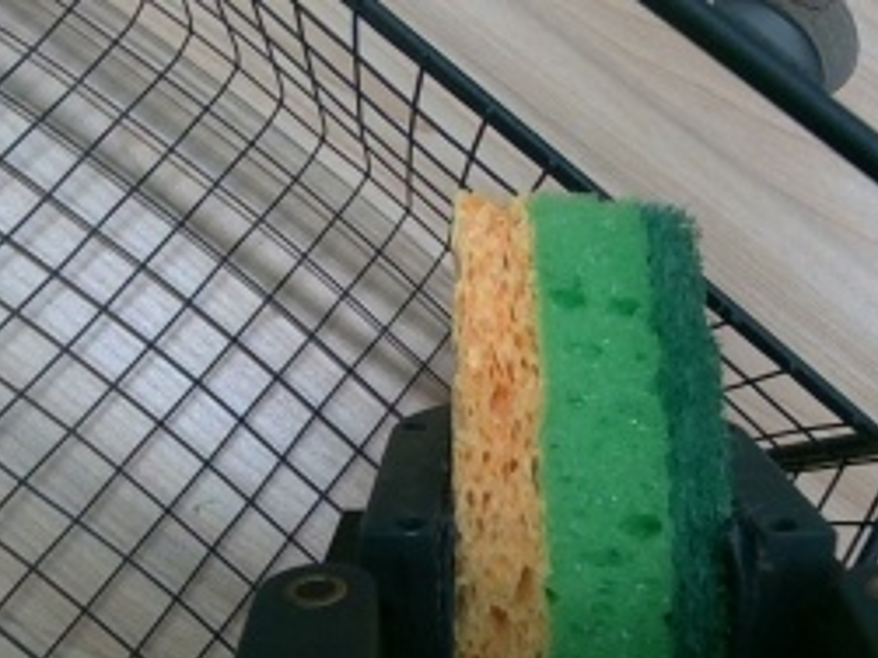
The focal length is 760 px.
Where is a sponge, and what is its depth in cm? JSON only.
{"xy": [592, 442], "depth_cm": 7.7}
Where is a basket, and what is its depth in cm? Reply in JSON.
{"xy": [103, 201], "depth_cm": 17.5}
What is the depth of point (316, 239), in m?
0.18
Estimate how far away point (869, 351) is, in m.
0.22
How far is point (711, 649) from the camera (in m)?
0.07
